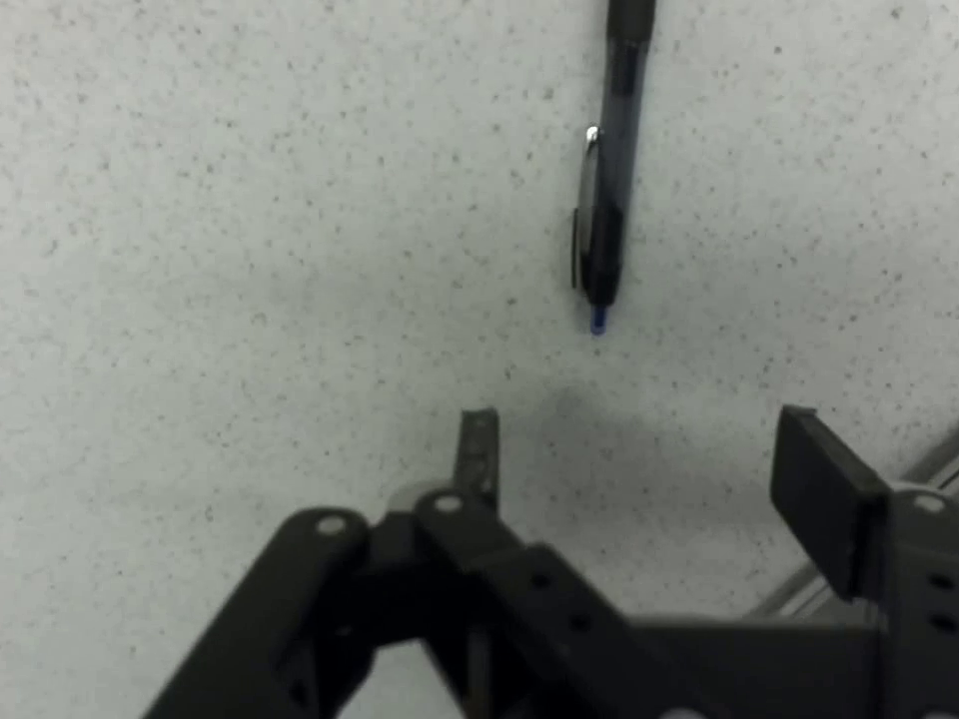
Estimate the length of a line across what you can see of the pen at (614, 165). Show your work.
True size ≈ 1.4 cm
Endpoints: (582, 161), (634, 168)
Apparent size = √((634 - 582)² + (168 - 161)²) = 52 px
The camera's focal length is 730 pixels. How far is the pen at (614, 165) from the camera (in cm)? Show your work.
Distance from the camera = focal length · true size / apparent size = 730 · 1.4 / 52 = 19.7 cm
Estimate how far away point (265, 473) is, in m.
0.253
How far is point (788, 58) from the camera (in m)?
0.189
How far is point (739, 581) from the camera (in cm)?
26.2
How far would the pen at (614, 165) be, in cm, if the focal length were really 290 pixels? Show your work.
Distance from the camera = focal length · true size / apparent size = 290 · 1.4 / 52 = 7.8 cm
